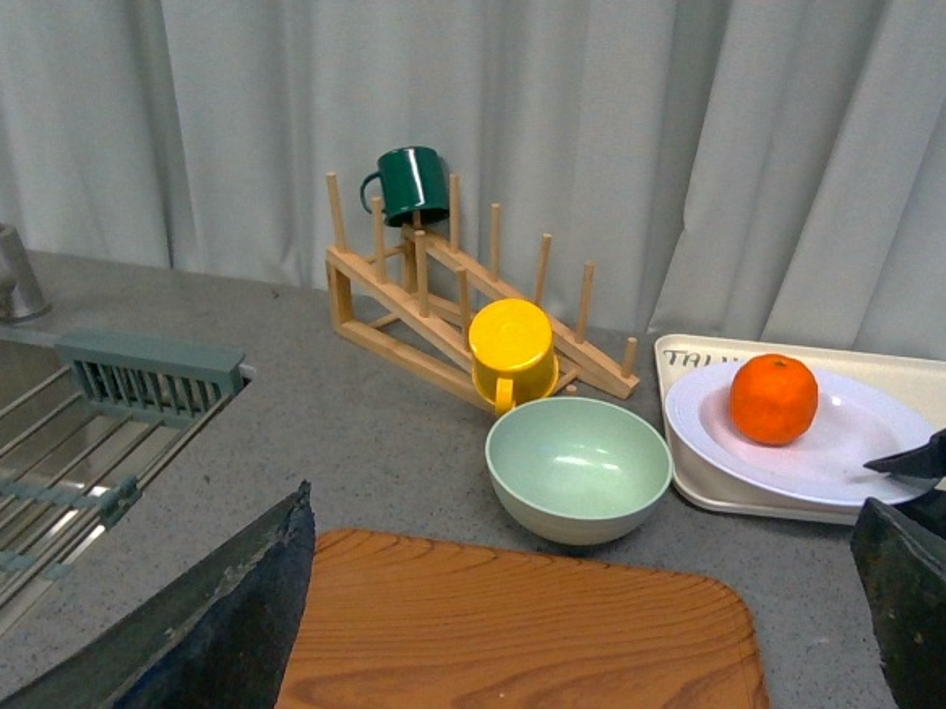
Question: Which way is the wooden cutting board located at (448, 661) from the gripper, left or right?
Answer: left

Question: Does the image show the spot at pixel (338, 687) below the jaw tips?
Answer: yes

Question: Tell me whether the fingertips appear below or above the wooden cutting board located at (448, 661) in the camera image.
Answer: above

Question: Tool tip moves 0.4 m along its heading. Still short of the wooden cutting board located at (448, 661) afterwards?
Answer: no

